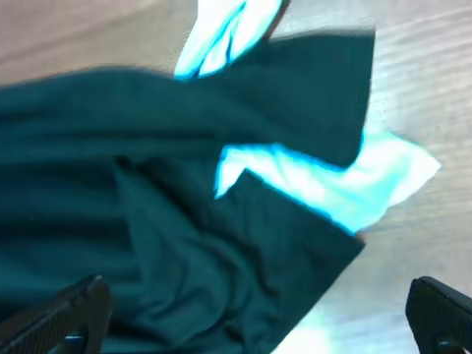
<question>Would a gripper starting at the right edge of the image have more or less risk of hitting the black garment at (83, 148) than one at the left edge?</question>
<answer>Less.</answer>
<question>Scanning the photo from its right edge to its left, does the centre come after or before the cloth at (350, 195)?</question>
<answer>After.</answer>
